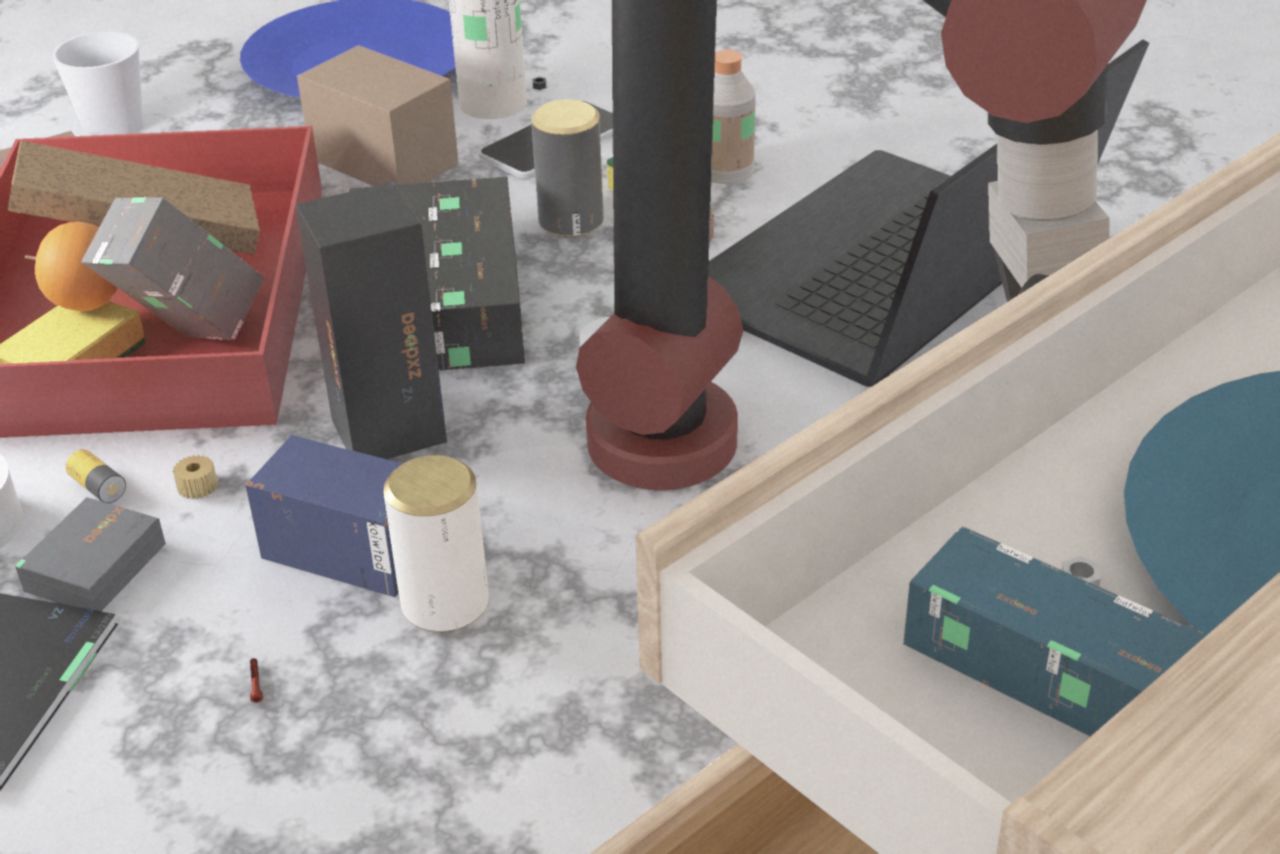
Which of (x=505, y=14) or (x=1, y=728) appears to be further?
(x=505, y=14)

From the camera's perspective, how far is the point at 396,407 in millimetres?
1410

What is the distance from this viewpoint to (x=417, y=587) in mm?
1246

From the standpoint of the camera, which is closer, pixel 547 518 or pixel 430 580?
pixel 430 580

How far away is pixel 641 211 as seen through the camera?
1.263 metres

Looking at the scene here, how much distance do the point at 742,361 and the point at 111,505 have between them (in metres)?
0.554

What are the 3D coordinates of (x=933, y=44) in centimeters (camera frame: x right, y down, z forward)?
(34.7, -45.2, 202.9)

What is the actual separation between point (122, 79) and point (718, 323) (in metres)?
0.834

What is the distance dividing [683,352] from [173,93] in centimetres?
92.0

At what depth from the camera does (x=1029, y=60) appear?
1.022 m

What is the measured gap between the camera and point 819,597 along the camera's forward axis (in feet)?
2.502

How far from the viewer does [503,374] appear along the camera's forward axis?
1529 mm

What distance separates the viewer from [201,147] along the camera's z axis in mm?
1752

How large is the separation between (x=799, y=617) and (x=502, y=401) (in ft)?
2.545

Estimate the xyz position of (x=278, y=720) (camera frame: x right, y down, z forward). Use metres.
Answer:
(-0.255, 0.207, 1.210)

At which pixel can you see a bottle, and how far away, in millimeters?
[732,121], 1738 millimeters

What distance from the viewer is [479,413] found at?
4.871 feet
